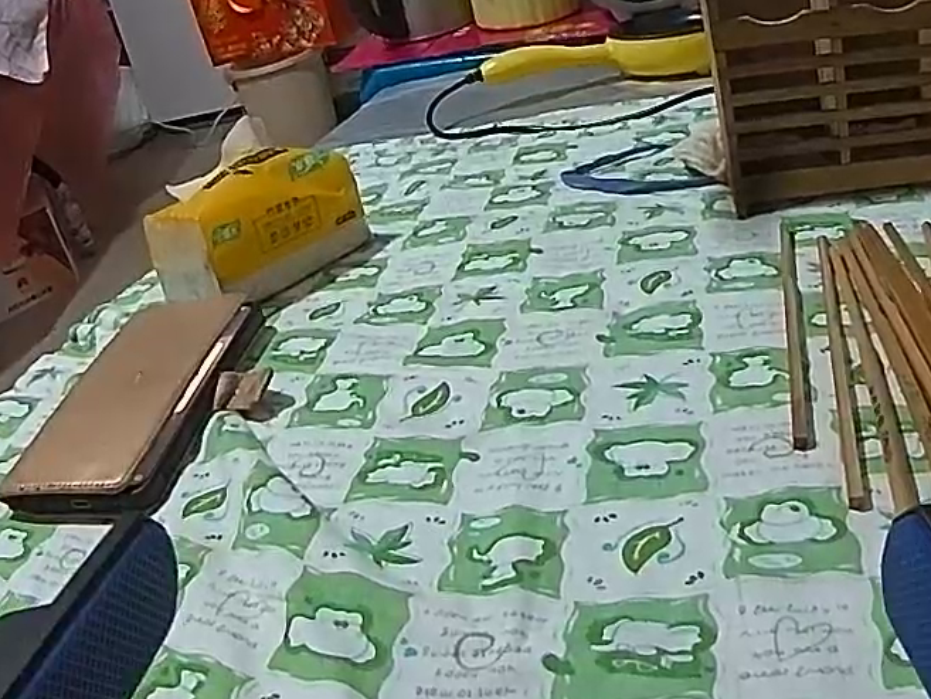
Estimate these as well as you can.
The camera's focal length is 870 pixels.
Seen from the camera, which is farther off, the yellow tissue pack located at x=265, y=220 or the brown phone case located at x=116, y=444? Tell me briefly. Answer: The yellow tissue pack is the more distant one.
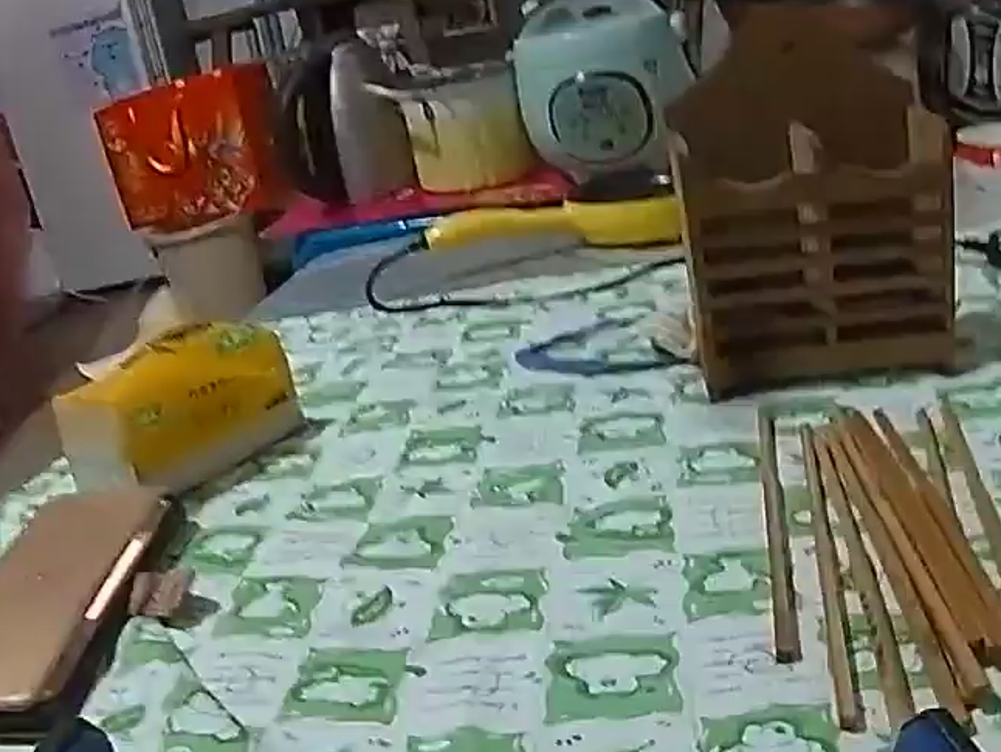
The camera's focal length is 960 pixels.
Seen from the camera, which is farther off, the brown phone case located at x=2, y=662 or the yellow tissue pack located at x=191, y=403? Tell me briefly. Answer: The yellow tissue pack is the more distant one.
